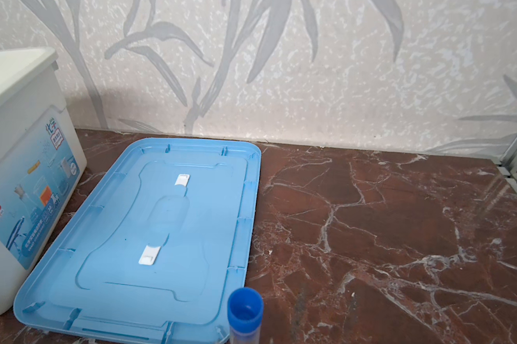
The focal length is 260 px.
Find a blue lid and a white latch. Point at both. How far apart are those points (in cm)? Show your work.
Blue lid: pixel (136, 277), depth ≈ 31.0 cm
White latch: pixel (149, 256), depth ≈ 32.8 cm
Gap in the image plane ≈ 2.2 cm
Depth gap = 32.8 - 31.0 = 1.8 cm
Total distance = √(gap in the image plane² + depth gap²) = √(2.2² + 1.8²) = 2.8 cm
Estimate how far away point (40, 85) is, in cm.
34.2
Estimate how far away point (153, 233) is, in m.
0.353
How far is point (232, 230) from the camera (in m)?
0.352
